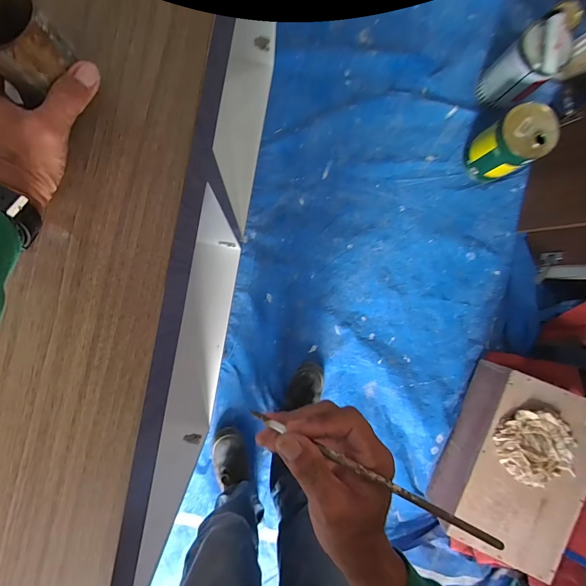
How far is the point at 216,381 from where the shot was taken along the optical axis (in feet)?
3.464

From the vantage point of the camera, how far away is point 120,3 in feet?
0.993

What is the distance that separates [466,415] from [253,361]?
685mm

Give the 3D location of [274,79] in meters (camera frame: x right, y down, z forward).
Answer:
(-0.060, -0.693, 1.043)

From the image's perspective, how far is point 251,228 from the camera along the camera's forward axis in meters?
1.074

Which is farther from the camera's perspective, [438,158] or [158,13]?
[438,158]

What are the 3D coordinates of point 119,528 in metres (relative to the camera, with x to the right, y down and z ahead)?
(-0.162, 0.219, 0.306)

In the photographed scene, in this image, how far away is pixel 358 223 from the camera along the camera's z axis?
3.599 feet

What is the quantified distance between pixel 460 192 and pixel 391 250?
31.0 centimetres

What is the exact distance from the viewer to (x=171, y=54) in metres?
0.308

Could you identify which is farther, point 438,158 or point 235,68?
point 438,158

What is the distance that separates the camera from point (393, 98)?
3.617 feet

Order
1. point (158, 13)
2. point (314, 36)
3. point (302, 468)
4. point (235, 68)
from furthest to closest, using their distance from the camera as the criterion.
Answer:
point (314, 36) > point (235, 68) > point (158, 13) > point (302, 468)

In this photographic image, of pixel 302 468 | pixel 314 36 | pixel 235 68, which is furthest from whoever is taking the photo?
pixel 314 36

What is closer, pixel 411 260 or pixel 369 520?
pixel 369 520

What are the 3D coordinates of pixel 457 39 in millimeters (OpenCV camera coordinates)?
(553, -854, 1107)

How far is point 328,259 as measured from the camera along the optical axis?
108.9 centimetres

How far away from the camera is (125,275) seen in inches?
11.99

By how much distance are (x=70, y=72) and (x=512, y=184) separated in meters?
1.286

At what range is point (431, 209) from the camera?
112.7cm

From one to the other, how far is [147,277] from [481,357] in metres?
1.142

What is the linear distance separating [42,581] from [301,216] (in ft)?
3.170

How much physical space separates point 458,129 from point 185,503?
4.986ft
